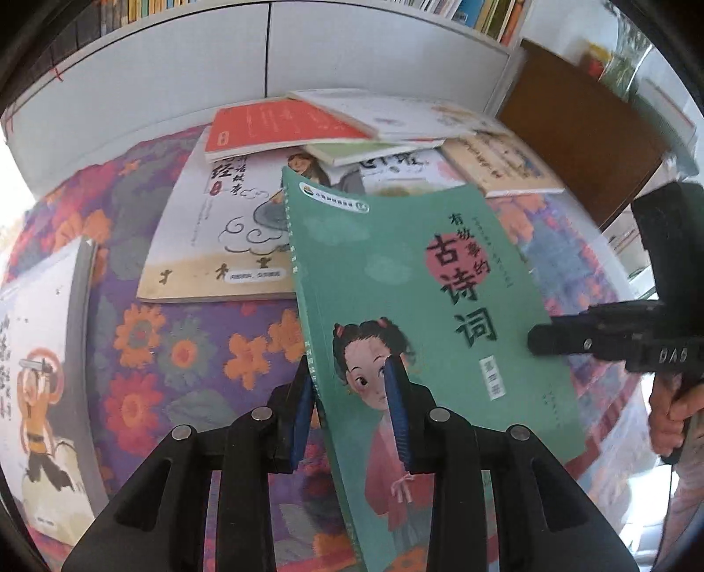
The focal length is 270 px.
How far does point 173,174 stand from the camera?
19.6 centimetres

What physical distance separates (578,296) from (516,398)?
0.173m

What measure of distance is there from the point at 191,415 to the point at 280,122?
262 millimetres

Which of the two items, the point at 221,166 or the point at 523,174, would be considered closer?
the point at 221,166

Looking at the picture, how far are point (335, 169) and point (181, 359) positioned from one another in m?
0.186

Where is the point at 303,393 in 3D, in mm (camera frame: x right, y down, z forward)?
(-16, 36, 92)

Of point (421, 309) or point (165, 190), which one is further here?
point (165, 190)

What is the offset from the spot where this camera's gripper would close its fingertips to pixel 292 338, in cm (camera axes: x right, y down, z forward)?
(-3.2, -1.0, 1.6)

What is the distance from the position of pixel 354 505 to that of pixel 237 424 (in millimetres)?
66

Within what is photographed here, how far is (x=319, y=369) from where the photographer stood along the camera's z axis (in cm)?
10.9

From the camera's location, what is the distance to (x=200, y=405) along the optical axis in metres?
0.119

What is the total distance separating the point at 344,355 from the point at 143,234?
0.177 meters

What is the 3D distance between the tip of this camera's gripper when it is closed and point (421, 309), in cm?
5.4

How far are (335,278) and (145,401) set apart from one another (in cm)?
13.2

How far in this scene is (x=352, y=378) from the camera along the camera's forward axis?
0.122m

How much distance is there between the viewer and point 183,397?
11.9 centimetres

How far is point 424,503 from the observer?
0.096 m

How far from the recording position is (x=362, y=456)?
101 mm

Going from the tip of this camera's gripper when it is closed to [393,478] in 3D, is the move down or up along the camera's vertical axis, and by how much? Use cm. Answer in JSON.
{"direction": "down", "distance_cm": 4.8}

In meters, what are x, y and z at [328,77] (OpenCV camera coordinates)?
(-0.034, -0.352, 0.336)

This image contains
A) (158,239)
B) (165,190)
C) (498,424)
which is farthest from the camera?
(165,190)

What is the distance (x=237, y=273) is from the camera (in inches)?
6.11

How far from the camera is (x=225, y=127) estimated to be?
213 mm

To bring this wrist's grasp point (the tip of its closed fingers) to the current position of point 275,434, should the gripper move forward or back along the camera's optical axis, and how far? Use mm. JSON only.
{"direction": "back", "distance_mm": 59}

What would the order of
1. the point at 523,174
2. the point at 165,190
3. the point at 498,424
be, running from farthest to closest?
the point at 523,174 > the point at 165,190 > the point at 498,424

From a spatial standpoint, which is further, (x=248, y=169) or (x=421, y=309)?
(x=248, y=169)

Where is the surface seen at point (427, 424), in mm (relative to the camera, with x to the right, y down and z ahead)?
(24, 40, 73)
